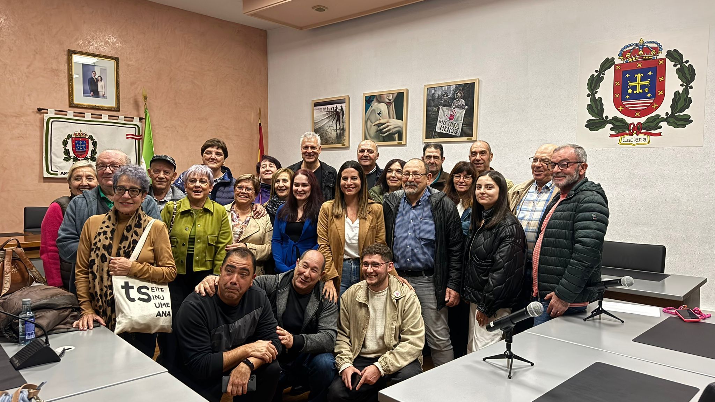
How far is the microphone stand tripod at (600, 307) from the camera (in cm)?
263.1
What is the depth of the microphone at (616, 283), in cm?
245.3
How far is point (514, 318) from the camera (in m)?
1.88
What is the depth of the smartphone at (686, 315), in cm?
268.4
